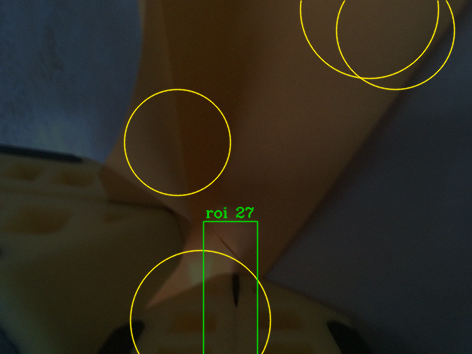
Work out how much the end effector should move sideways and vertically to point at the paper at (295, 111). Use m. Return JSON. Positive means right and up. {"right_m": 0.013, "up_m": 0.058}
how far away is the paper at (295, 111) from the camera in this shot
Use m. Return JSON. {"value_m": 0.065}
